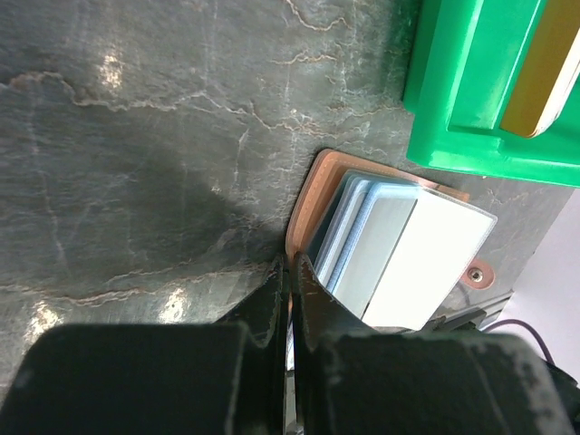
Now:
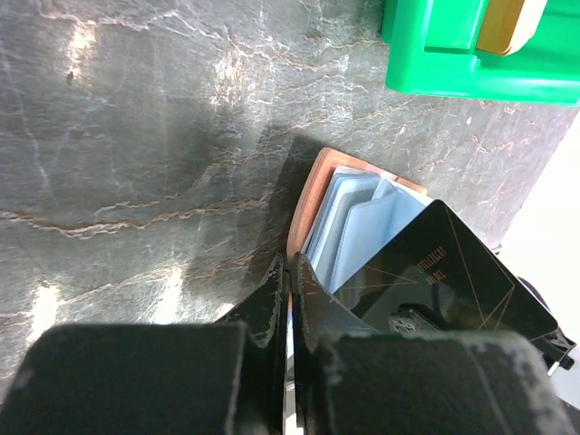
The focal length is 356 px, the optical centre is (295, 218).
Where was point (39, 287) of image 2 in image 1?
hidden
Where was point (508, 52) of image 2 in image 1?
[534, 135]
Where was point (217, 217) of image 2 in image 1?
[229, 280]
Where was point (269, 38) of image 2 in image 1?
[293, 111]
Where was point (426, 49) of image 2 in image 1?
[449, 128]
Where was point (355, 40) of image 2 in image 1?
[377, 108]
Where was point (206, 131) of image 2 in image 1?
[224, 200]
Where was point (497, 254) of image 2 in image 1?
[507, 299]
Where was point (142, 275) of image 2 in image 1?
hidden
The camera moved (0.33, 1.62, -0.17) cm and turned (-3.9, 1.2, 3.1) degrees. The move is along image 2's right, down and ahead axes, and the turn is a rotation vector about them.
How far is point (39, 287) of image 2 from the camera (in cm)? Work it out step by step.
In image 1: hidden, so can't triangulate
Estimated depth ≈ 10.3 cm
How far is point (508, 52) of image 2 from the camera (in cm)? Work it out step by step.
In image 1: (534, 135)
Lens distortion: small
Without the rotation = (534, 135) rotated by (3.9, -1.2, -3.1) degrees = (522, 98)
Disparity in y = 98 - 52 = 46 px
Pixels from centre = 98 - 218 = -120 px
Depth = (focal length * move down - pixels from centre * move ahead) / disparity = (356 * 1.62 - (-120) * (-0.17)) / 46 = (576.72 - 20.4) / 46 = 556.32 / 46 = 12.1 cm
